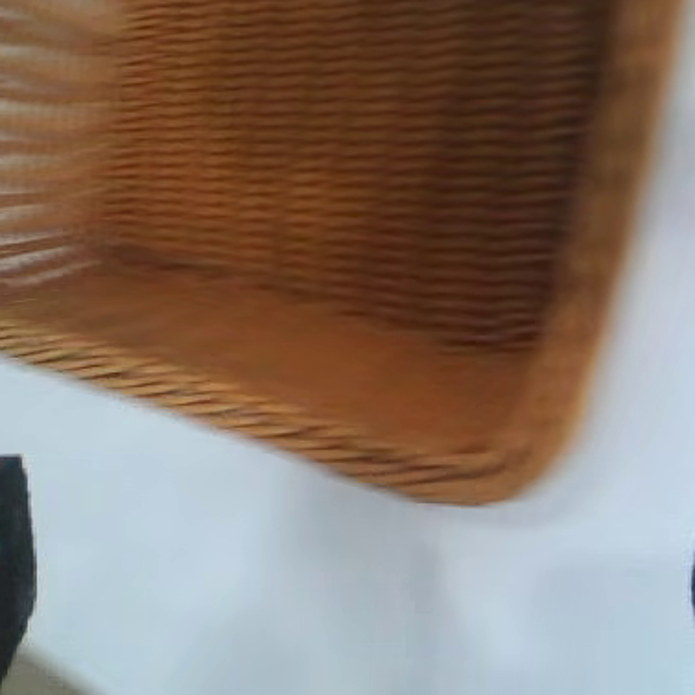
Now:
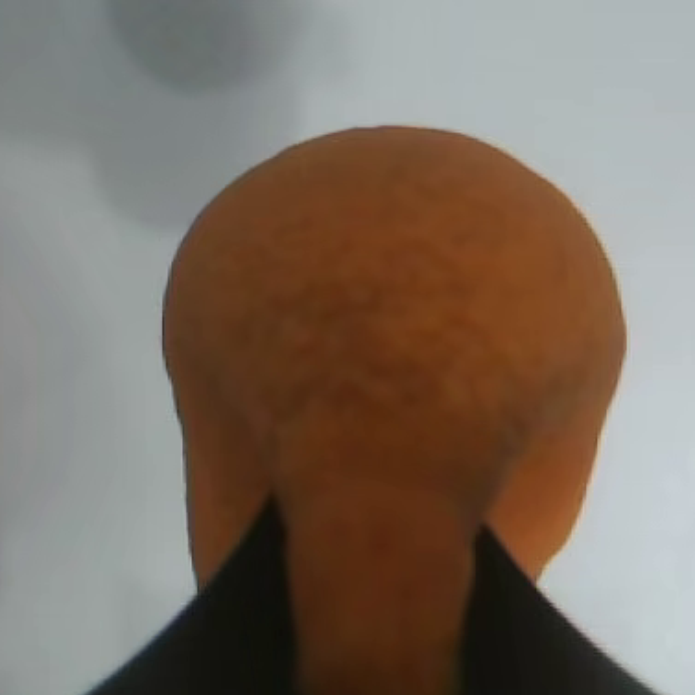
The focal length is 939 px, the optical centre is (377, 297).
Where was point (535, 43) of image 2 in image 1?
out of view
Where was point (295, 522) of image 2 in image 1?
on the gripper
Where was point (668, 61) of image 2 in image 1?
out of view
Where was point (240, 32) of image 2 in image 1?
out of view
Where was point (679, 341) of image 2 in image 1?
out of view
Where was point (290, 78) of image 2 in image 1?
out of view
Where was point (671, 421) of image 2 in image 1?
out of view
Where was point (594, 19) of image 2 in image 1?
out of view
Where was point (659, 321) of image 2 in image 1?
out of view
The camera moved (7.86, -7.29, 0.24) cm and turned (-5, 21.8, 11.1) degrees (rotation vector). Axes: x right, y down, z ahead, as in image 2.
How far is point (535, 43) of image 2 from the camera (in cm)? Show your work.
Match in image 1: out of view, so can't triangulate
Depth ≈ 30.5 cm
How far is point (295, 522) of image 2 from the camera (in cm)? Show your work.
Match in image 1: it moves with the camera, so can't triangulate
Depth ≈ 9.6 cm
